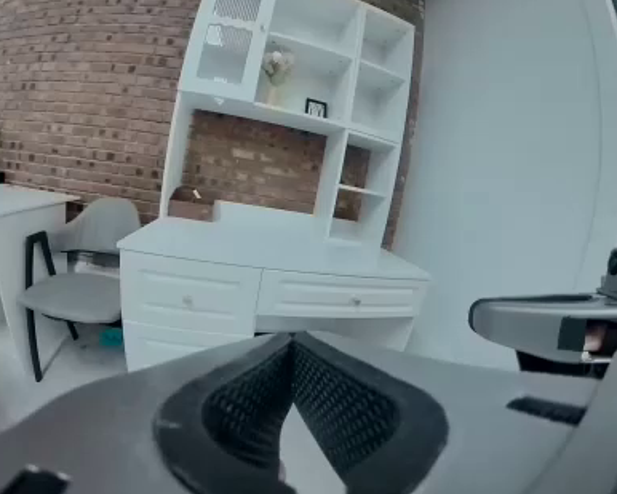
Say the depth of the spot at column 88, row 127. No need to be exact.
=> 0.87 m
Taking depth into account, what's the distance between the wide drawer near column 338, row 298 and the spot at column 467, row 34? No need to be exact.
=> 1.62 m
Can you estimate how far the spot at column 88, row 127 is from the spot at column 457, row 160? No need to be exact.
=> 1.97 m
